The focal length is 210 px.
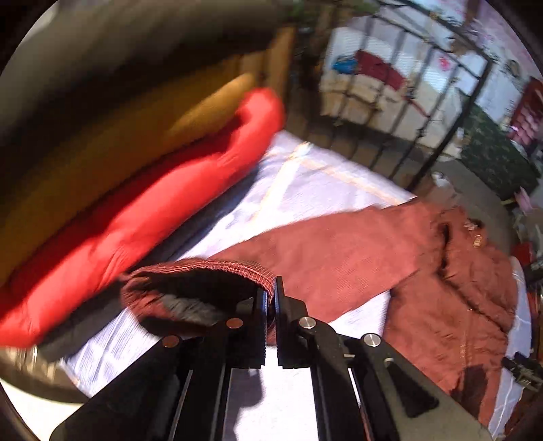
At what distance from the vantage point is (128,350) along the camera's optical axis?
0.186 metres

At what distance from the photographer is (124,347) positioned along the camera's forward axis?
0.186 meters

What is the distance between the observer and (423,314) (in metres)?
0.237

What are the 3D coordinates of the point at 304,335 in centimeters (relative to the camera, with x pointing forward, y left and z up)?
(7.4, -1.4, -4.4)

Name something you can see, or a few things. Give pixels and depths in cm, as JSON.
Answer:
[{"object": "sleeve", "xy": [322, 251], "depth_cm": 24.9}]

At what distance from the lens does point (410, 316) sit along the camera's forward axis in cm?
23.7

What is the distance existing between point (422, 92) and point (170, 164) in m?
1.745

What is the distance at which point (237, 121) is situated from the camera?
0.687 ft

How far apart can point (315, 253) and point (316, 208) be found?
121 mm

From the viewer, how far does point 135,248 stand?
0.518 ft

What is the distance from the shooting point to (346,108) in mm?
1000

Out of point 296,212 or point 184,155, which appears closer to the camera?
point 184,155

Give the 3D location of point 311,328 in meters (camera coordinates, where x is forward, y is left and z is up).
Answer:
(0.075, -0.016, -0.041)

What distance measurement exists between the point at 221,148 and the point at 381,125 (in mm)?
1206

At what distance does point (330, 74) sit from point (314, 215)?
3.775 feet

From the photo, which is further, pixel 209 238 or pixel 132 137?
pixel 209 238

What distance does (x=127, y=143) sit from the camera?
0.108 m

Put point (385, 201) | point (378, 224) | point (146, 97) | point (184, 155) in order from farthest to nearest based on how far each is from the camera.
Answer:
point (385, 201) → point (378, 224) → point (184, 155) → point (146, 97)
